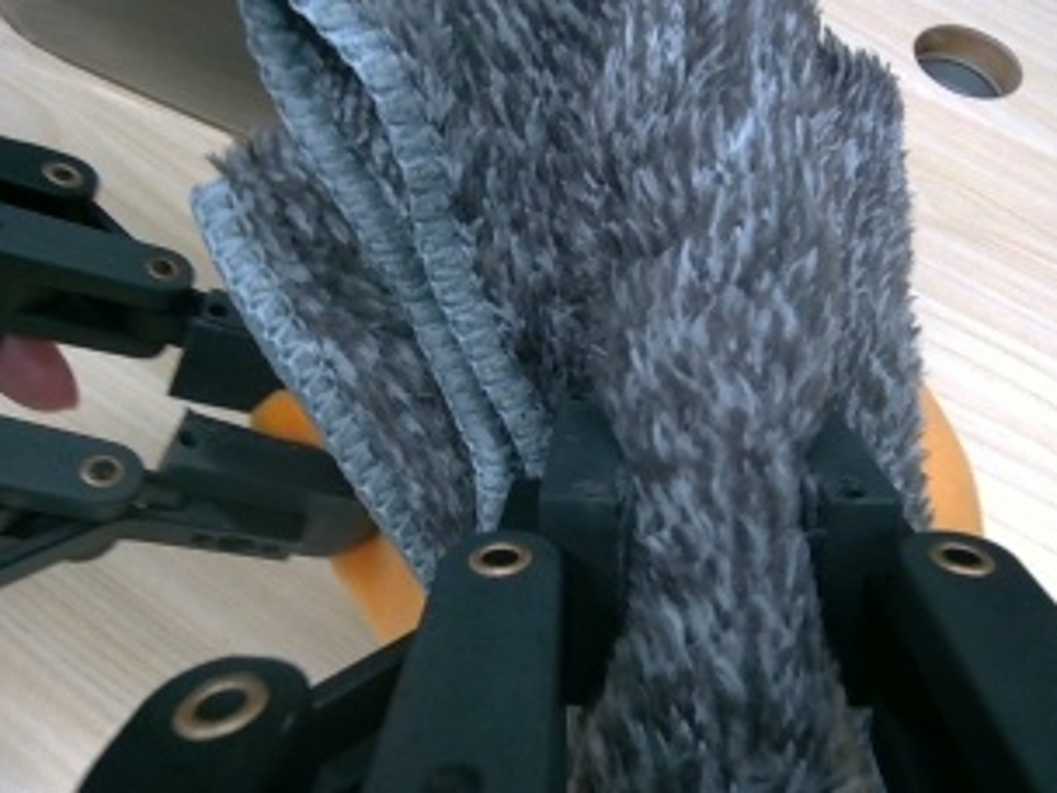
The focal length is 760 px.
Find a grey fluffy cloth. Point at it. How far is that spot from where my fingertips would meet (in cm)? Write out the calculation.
Where the fingertips would meet: at (680, 433), depth ≈ 11.2 cm
Grey fluffy cloth: at (669, 199), depth ≈ 7.8 cm
Ahead = object depth - fingertip depth = 7.8 - 11.2 = -3.4 cm
Right of the fingertips ≈ -0.4 cm
Down from the fingertips ≈ -2.6 cm
Straight-line distance = sqrt(ahead^2 + right^2 + down^2) = sqrt((-3.4)^2 + (-0.4)^2 + (-2.6)^2) = 4.3 cm
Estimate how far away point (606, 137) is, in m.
0.082
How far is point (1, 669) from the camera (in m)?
0.185
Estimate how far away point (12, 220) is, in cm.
12.2
